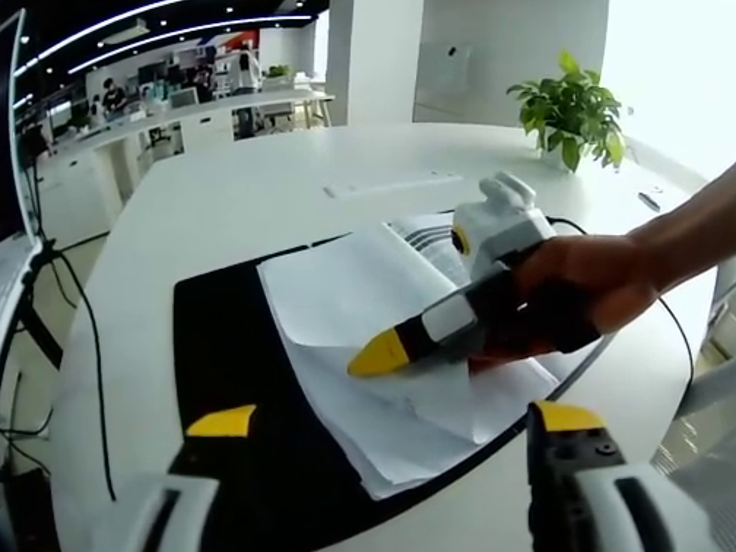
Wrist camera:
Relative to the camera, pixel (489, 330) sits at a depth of 8.1 in.
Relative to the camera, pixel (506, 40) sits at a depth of 80.9 in.
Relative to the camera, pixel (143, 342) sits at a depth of 10.1 in.
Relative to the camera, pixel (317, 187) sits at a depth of 21.8 in.
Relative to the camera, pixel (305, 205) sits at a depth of 19.4 in.
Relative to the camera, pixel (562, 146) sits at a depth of 26.6 in.
